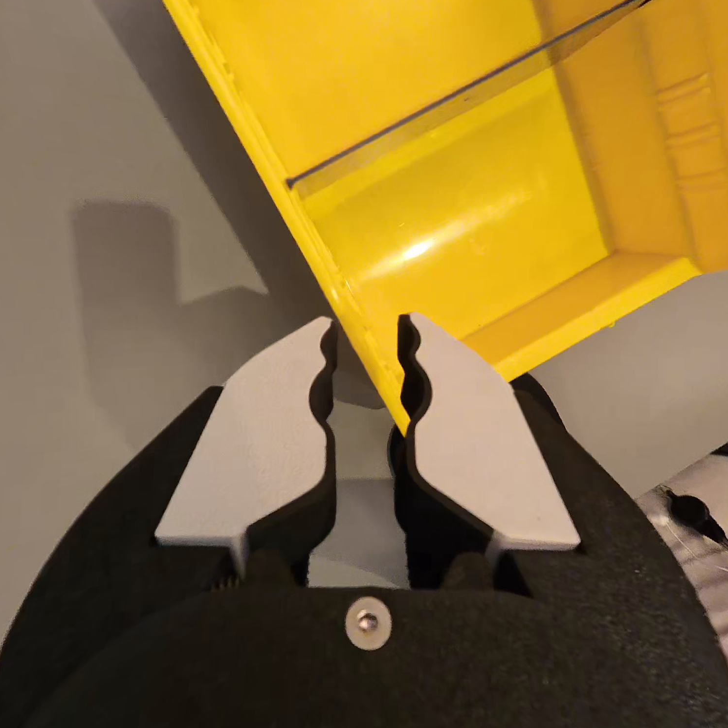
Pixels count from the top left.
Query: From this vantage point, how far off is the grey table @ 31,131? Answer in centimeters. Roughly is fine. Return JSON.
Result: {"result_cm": 20}
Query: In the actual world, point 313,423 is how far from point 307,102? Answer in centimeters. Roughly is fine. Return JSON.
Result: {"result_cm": 21}
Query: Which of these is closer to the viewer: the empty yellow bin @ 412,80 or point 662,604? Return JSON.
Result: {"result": "point 662,604"}
